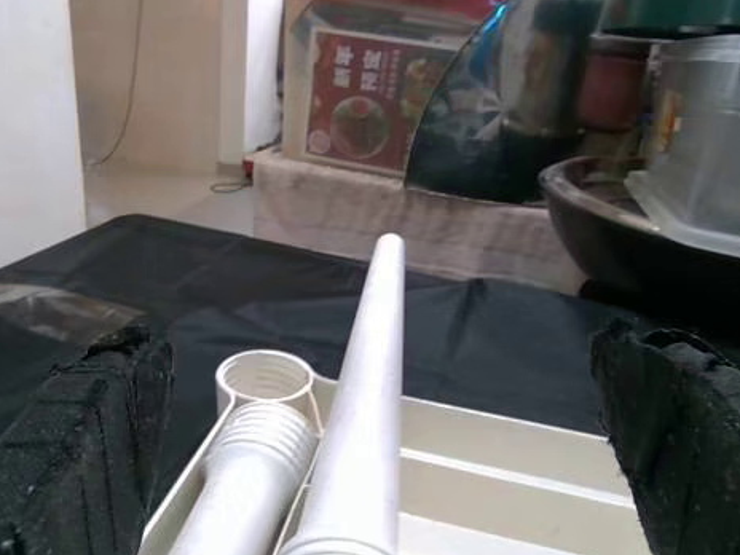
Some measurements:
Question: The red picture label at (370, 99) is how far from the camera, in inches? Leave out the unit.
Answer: 37.0

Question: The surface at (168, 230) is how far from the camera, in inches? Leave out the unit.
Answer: 25.8

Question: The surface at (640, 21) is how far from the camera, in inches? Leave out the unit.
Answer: 24.2

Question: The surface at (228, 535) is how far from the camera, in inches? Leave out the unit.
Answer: 9.8

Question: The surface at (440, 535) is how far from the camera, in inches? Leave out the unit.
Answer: 11.6

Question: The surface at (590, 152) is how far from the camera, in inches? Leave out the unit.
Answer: 37.1

